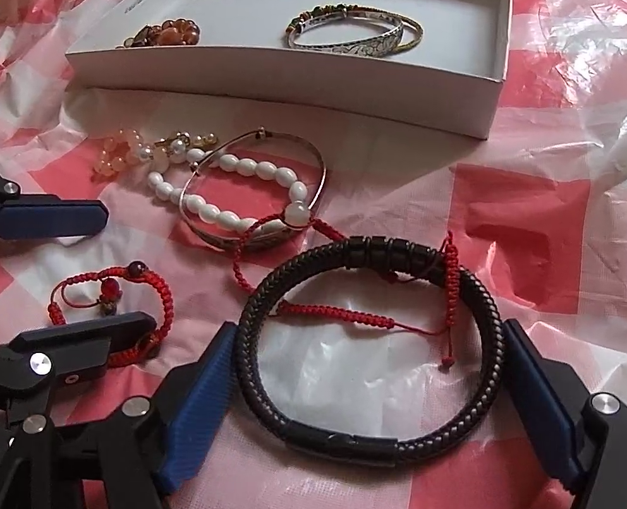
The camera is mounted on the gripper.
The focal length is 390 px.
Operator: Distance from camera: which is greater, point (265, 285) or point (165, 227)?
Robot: As for point (265, 285) and point (165, 227), the farther away is point (165, 227).
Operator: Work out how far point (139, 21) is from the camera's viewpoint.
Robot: As far as I can tell, point (139, 21) is 26.9 cm from the camera.
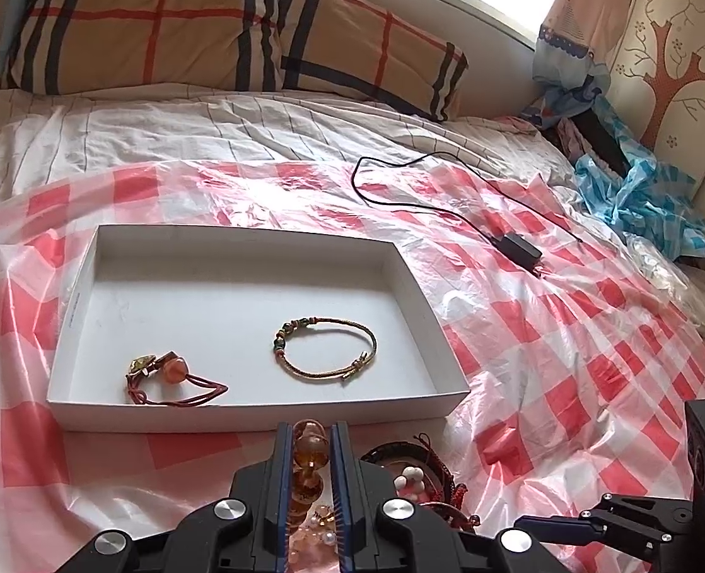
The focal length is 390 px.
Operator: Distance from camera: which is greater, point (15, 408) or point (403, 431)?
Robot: As for point (15, 408) and point (403, 431), the farther away is point (403, 431).
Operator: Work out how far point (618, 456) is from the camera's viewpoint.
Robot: As far as I can tell, point (618, 456) is 30.7 cm from the camera.
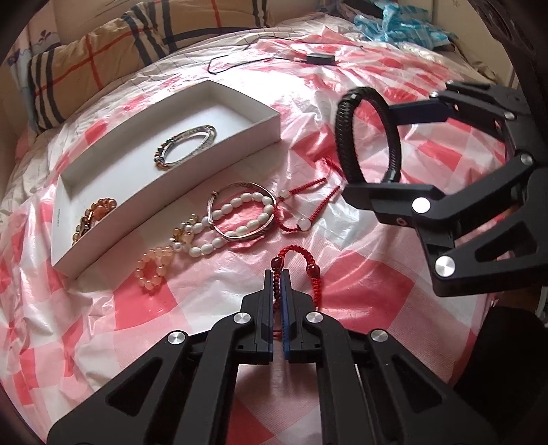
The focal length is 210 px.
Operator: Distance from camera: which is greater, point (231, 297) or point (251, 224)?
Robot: As for point (231, 297) and point (251, 224), the farther away is point (251, 224).
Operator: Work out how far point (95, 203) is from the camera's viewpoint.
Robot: As far as I can tell, point (95, 203) is 18.4 cm from the camera.
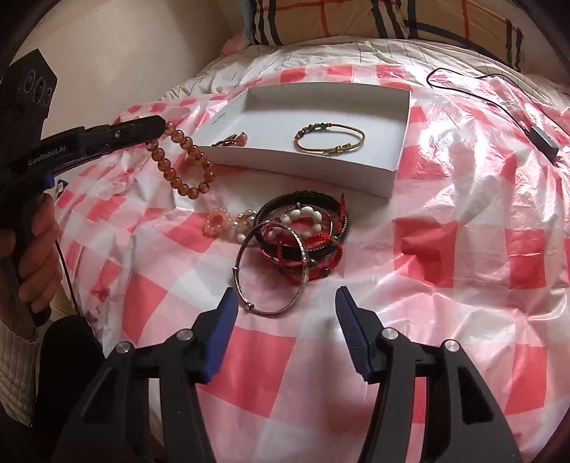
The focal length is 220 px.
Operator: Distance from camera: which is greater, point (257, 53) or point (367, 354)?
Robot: As for point (257, 53) and point (367, 354), the farther away is point (257, 53).
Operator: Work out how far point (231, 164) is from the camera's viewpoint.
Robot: As far as I can tell, point (231, 164) is 26.6 cm from the camera.
